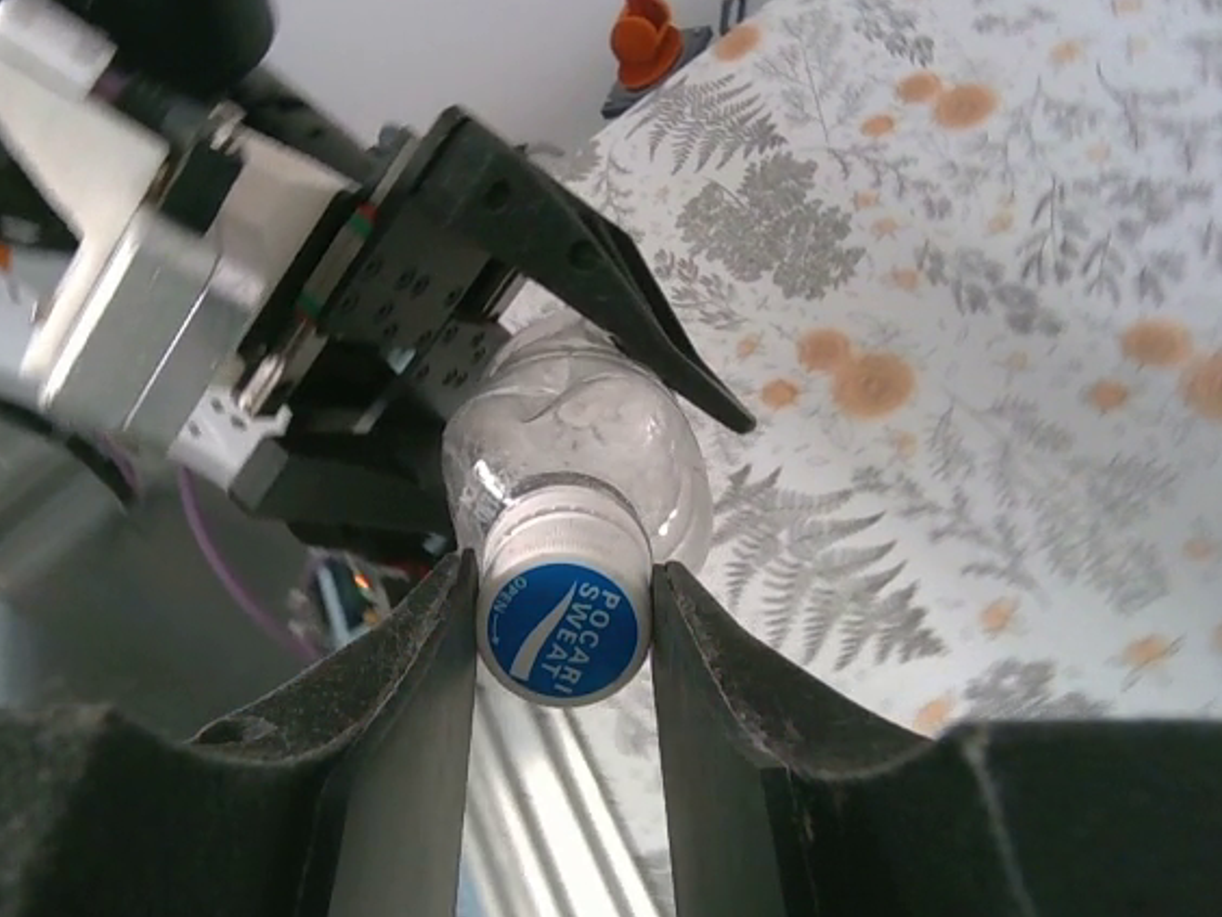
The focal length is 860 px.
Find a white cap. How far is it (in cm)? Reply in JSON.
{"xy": [564, 623], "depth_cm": 10.9}
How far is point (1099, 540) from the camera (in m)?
0.411
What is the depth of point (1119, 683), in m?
0.381
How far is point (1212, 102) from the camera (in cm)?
49.0
